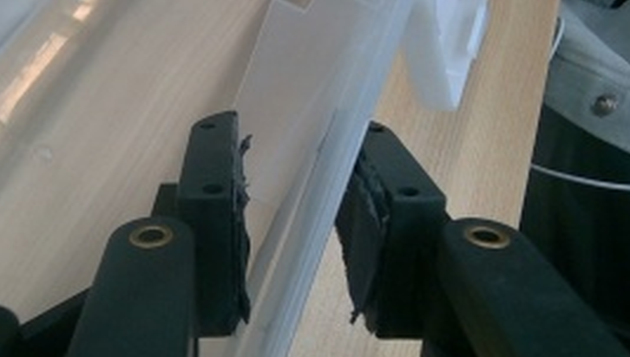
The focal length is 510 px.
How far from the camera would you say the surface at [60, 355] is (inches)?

2.6 inches.

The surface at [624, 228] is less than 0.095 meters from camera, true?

No.

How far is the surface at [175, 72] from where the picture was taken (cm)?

19.1 centimeters.

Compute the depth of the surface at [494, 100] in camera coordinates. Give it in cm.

23.4 centimeters.

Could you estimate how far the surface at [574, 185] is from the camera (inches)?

9.4 inches.

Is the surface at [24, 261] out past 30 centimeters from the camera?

No.

